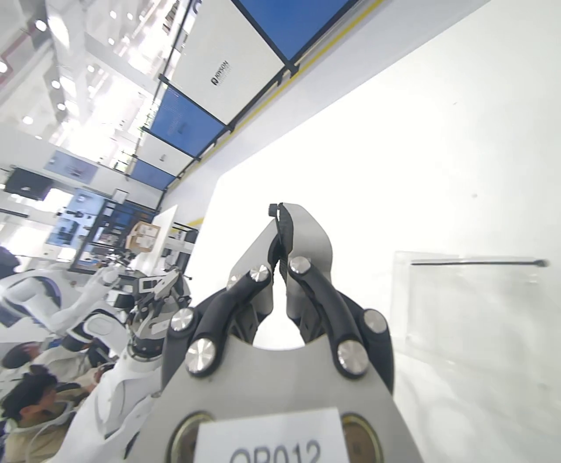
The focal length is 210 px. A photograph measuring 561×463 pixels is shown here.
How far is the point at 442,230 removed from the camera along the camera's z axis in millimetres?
218

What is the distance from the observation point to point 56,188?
12.183 feet

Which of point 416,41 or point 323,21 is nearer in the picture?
point 416,41

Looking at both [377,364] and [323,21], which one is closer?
[377,364]

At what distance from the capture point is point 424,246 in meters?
0.224

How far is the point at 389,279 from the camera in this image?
0.780ft

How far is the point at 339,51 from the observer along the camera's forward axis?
5.399 ft

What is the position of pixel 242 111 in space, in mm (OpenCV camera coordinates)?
(-594, -1536, 2764)

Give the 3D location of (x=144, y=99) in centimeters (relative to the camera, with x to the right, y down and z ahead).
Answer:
(-329.4, -284.5, 457.6)

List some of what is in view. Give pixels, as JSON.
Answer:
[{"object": "shallow clear plastic tray", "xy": [464, 307]}, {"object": "spare black zip tie", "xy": [478, 263]}]

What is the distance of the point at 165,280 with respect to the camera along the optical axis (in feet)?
1.104

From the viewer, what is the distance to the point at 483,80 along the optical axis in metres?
0.240

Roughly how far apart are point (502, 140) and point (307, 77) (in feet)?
6.877

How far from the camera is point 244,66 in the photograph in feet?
7.155

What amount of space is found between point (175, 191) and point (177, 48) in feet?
9.113

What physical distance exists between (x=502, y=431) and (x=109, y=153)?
620.3 centimetres

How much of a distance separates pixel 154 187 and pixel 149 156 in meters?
1.074

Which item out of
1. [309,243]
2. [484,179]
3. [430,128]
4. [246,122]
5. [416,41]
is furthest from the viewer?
[246,122]
